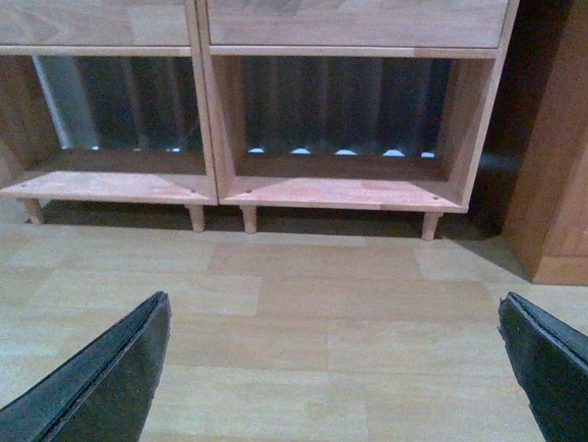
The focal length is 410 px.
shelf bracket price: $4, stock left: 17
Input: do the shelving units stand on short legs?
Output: yes, they do
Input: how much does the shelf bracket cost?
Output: the shelf bracket costs $4.
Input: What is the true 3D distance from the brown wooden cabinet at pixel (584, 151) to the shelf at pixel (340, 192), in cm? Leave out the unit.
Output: 53.4
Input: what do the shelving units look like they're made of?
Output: they look like they're made of light-coloured wood.
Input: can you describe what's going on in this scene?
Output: it's a low view across a pale floor toward two light wooden shelving units standing on short legs. their open compartments look empty, with dark curtain-like material visible behind them. a darker brown piece of furniture stands on the right, and two dark gripper fingers poke in from the bottom corners.
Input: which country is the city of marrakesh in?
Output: morocco
